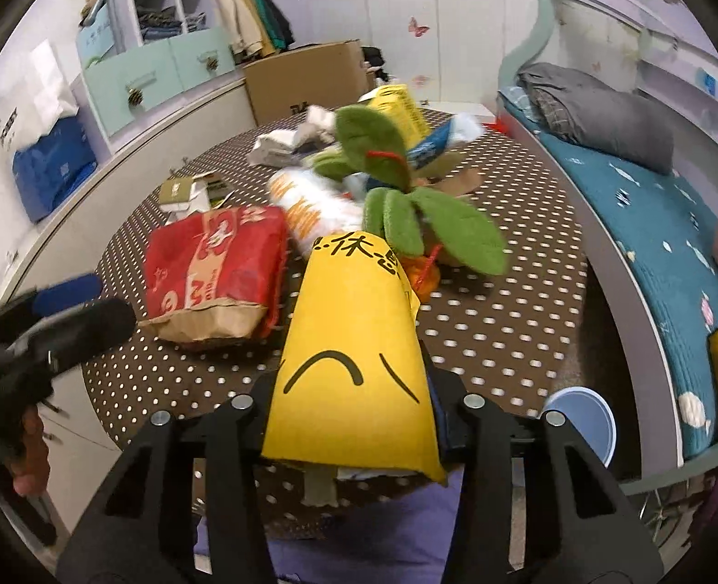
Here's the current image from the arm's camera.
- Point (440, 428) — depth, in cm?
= 7.1
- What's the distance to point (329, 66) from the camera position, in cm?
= 79.5
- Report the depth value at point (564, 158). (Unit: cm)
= 78.4
